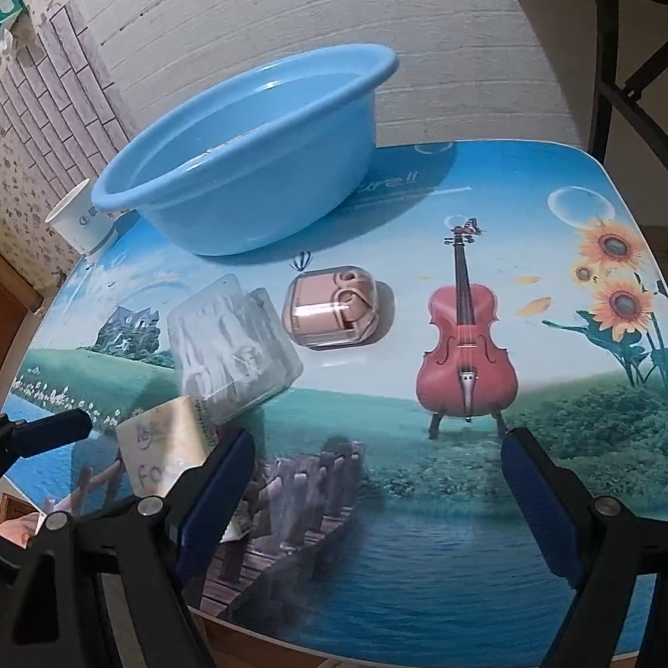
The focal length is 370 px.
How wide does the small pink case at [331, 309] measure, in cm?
Roughly 4.7 centimetres.

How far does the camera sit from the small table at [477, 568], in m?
Roughly 0.115 metres.

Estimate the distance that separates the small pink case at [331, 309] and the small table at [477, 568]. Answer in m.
Roughly 0.130 metres.

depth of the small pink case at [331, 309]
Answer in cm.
Roughly 17.1 centimetres.

